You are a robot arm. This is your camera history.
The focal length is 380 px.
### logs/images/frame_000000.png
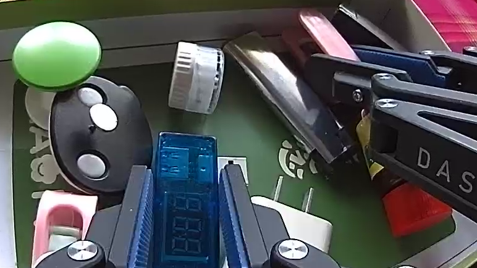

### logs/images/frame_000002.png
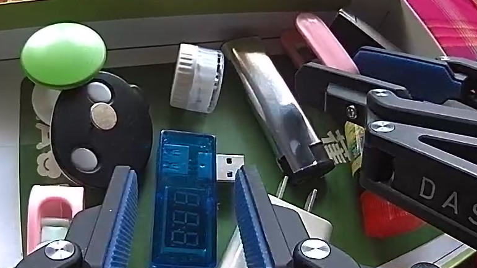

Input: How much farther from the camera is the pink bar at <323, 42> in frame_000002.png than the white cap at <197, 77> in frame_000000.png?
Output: 30 millimetres.
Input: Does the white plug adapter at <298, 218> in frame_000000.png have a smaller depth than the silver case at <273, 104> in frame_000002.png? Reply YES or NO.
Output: YES.
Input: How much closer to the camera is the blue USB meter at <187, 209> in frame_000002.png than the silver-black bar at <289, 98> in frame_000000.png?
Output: 37 millimetres.
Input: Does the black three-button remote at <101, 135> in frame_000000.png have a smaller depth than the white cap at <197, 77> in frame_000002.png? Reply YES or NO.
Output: YES.
